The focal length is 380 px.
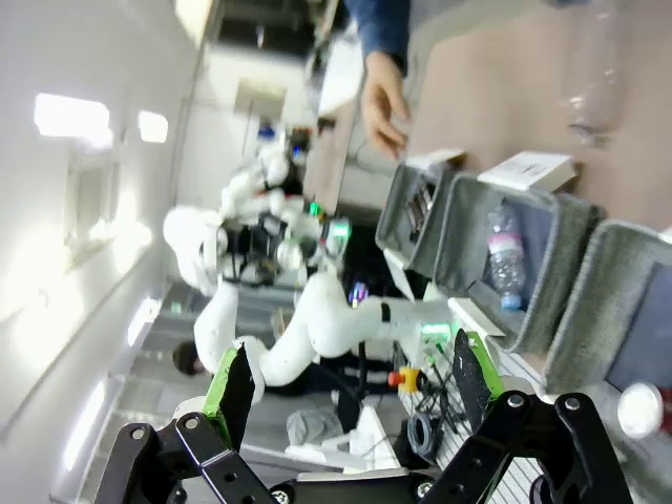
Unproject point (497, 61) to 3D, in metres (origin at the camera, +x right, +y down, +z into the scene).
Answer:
(0.342, -0.419, 0.688)

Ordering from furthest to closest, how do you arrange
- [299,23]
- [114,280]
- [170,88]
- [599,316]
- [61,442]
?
[299,23] → [170,88] → [114,280] → [61,442] → [599,316]

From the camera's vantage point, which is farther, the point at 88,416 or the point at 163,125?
the point at 163,125

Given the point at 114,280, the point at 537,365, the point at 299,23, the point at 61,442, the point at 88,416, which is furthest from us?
the point at 299,23

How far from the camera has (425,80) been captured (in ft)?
3.412

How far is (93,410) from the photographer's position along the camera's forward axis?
2.575m

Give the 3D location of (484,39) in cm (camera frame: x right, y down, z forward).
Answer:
(34.0, -50.2, 73.0)

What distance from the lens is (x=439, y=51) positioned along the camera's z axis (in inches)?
37.70

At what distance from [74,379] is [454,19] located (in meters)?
4.132

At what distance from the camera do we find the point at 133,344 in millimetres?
3861

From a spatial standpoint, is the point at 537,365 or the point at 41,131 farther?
the point at 41,131

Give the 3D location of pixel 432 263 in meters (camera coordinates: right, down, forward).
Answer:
(0.195, 0.008, 0.761)

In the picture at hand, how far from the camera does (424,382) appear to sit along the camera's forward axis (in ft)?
3.493

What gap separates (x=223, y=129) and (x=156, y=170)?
1381 millimetres

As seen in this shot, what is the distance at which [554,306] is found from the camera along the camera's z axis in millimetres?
447

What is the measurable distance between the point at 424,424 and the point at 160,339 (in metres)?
4.062

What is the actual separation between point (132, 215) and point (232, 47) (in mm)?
2971

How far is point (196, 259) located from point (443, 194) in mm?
522

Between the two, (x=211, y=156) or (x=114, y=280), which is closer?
(x=114, y=280)

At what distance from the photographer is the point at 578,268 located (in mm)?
436

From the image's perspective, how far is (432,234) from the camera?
741mm

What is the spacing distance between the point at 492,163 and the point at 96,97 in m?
2.808

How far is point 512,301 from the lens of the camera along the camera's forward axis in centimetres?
57.4
